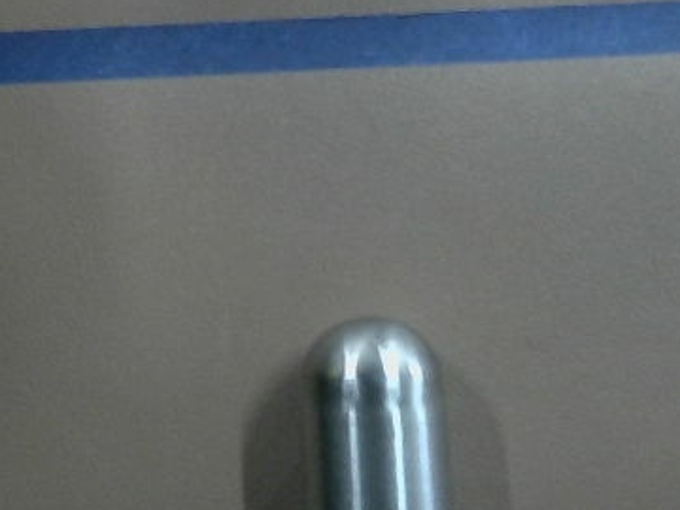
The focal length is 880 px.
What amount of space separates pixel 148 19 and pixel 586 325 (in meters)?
0.10

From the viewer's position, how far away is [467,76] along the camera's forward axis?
0.530 ft

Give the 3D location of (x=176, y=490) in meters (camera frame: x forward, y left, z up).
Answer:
(0.164, 0.030, -0.043)

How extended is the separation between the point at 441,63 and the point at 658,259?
5.4 centimetres

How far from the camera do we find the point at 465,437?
0.16m

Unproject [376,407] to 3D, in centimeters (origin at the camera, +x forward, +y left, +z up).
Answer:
(14.7, -0.6, -2.5)

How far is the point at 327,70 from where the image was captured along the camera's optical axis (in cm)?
16.2

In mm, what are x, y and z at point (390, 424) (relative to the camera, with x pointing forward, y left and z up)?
(147, -8, -28)

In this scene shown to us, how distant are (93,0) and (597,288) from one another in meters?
0.11

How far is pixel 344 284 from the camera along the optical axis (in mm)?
162

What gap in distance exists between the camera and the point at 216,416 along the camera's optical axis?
0.16 meters

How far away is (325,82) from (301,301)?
0.04m

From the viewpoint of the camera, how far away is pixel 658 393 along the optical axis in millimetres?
162

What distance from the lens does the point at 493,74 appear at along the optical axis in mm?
162

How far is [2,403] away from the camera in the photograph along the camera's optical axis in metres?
0.16

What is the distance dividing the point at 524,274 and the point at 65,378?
0.284 feet

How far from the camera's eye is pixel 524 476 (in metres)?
0.16
